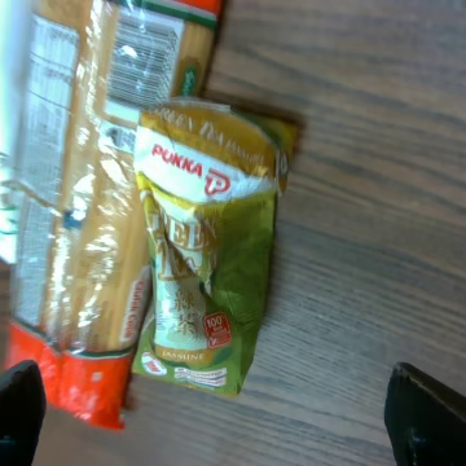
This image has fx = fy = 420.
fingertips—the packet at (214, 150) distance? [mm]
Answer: 81 millimeters.
